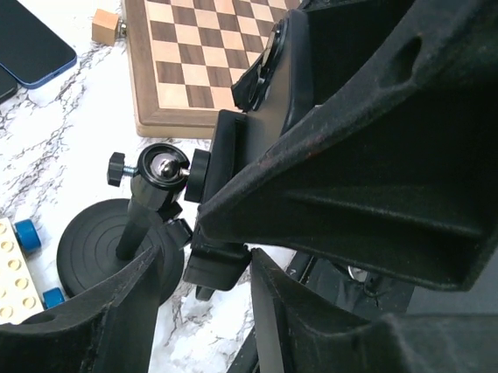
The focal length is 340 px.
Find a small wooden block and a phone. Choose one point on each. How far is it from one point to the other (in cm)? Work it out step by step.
Small wooden block: pixel (106, 22), depth ≈ 38.0 cm
Phone: pixel (9, 32), depth ≈ 35.4 cm
Difference in the image plane ≈ 9.6 cm
Depth difference = 38.0 − 35.4 = 2.6 cm
Straight-line distance = √(difference in the image plane² + depth difference²) = √(9.6² + 2.6²) = 9.9 cm
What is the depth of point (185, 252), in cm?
33.9
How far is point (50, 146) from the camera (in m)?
0.334
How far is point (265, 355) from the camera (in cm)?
10.0
